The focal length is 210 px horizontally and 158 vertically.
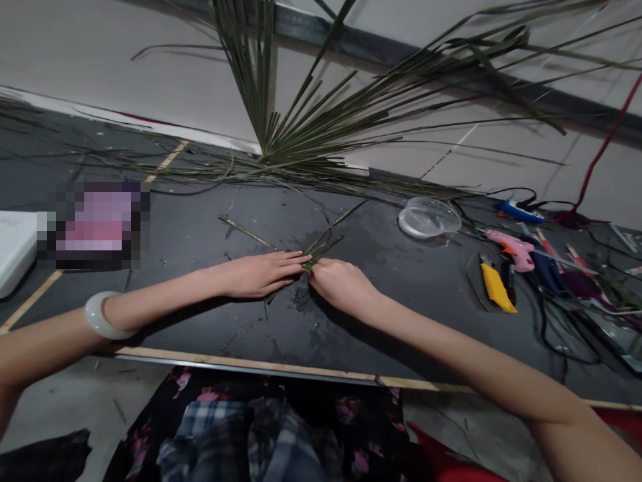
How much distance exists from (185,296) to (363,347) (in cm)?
24.4

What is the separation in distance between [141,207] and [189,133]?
1.028 feet

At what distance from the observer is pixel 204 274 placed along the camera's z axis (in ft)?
0.765

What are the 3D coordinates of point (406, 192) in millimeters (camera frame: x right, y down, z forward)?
(207, -158, 575)

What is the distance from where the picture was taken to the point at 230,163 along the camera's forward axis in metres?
0.442

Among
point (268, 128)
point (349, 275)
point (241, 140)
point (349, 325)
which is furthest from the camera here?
point (241, 140)

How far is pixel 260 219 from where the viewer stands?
377mm

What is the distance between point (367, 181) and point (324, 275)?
1.297ft

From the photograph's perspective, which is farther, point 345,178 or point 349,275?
point 345,178

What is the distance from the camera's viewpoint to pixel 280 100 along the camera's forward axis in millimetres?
452

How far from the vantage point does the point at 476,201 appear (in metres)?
0.696

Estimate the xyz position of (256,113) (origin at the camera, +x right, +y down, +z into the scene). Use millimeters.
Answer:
(-125, -322, 394)

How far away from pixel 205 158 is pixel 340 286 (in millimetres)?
457

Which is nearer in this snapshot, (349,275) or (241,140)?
(349,275)

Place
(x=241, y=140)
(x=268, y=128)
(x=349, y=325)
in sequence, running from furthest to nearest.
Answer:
(x=241, y=140), (x=268, y=128), (x=349, y=325)

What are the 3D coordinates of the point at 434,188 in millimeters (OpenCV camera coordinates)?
(288, -179, 608)

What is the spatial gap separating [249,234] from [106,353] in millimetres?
261

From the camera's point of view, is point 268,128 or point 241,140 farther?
point 241,140

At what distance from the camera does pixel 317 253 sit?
0.366 meters

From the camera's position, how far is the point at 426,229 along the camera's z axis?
1.607 feet

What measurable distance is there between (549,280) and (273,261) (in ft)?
1.966

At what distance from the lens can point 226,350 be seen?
23.7 cm

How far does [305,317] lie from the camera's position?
11.56 inches
